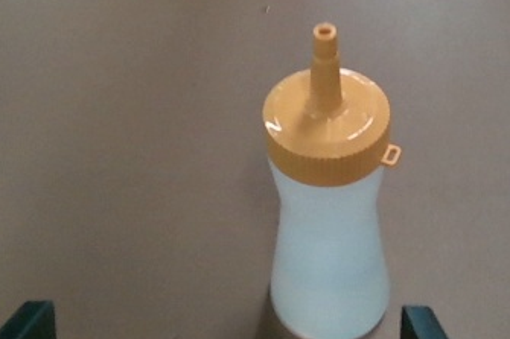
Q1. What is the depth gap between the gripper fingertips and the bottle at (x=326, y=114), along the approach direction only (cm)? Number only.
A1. 8.1

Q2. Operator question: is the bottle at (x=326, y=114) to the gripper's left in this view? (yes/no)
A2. no

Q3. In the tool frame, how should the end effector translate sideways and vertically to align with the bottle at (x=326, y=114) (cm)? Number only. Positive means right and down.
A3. (3.4, -4.6)

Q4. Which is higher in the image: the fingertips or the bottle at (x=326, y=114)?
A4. the bottle at (x=326, y=114)

